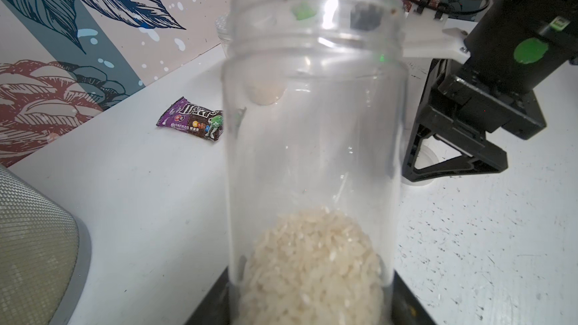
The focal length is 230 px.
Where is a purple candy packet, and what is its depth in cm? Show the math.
Pixel: (188, 117)
Opposite edges: (188, 132), (195, 105)
Size in pixels = √((195 − 188)² + (132 − 105)²) = 28 px
Actual size ≈ 4.2 cm
Depth = focal length × actual size / size in pixels = 230 × 4.2 / 28 = 34.5 cm
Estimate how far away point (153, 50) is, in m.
0.488
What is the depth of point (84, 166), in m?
0.330
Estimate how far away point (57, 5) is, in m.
0.363
